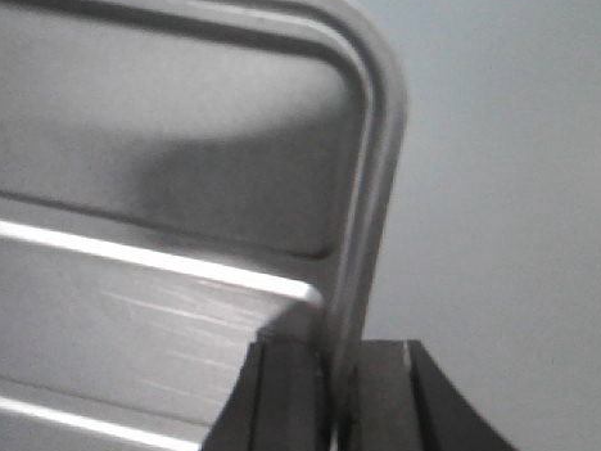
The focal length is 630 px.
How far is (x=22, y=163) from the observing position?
0.124 metres

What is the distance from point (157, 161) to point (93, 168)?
1.3 centimetres

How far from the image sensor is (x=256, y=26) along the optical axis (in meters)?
0.102

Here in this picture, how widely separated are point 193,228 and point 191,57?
32 millimetres

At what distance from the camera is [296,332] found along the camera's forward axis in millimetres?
122

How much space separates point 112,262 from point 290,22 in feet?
0.195

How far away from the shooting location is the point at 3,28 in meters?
0.115

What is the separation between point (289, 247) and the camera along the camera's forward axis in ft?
0.392

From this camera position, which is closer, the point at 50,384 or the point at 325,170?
the point at 325,170

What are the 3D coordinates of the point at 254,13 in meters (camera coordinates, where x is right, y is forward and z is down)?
(-0.007, 0.101, -0.034)

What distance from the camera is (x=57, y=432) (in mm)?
146

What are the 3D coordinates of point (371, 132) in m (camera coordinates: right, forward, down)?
(0.012, 0.105, -0.015)

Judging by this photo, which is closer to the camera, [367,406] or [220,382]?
[367,406]

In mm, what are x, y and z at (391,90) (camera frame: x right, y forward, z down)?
(15, 102, -22)

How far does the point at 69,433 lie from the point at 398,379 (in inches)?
3.26

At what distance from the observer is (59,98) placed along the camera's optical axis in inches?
4.66

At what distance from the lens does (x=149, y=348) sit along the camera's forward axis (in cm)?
13.3

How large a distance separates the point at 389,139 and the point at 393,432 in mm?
46

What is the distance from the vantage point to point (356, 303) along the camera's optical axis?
0.380 ft

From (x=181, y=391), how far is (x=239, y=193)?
0.048 m

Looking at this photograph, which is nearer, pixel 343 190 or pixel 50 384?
pixel 343 190
